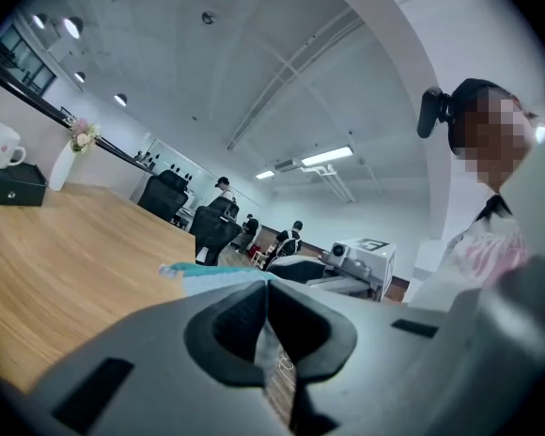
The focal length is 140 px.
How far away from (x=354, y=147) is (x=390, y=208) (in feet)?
4.994

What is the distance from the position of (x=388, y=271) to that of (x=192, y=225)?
1.443m

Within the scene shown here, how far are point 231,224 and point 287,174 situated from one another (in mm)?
2832

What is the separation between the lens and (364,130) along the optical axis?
2016mm

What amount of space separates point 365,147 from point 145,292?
331.3cm

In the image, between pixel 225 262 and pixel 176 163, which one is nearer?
pixel 225 262

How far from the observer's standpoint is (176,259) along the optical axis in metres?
0.543

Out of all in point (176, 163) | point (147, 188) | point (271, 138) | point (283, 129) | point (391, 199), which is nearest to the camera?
point (147, 188)

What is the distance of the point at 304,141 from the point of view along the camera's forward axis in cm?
312.1

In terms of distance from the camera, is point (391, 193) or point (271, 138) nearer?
point (391, 193)

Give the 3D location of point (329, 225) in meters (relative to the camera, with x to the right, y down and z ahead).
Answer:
(1.476, 0.190, 3.556)

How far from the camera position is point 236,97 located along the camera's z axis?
2.763m

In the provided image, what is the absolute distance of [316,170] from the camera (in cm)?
286.6

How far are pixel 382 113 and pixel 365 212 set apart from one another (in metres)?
2.060

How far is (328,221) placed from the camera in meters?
3.630

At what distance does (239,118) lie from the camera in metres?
3.505

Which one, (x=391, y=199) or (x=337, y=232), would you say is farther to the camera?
(x=337, y=232)

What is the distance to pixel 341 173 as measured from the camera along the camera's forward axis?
10.512ft

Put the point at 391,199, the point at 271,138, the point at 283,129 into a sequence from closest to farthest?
the point at 391,199
the point at 283,129
the point at 271,138

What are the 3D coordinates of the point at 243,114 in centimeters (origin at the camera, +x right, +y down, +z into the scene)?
(-75.6, -282.9, 324.7)

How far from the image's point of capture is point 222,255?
3629 millimetres

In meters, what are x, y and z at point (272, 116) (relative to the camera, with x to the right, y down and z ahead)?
(0.034, -2.391, 2.862)

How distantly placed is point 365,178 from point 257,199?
416.7cm
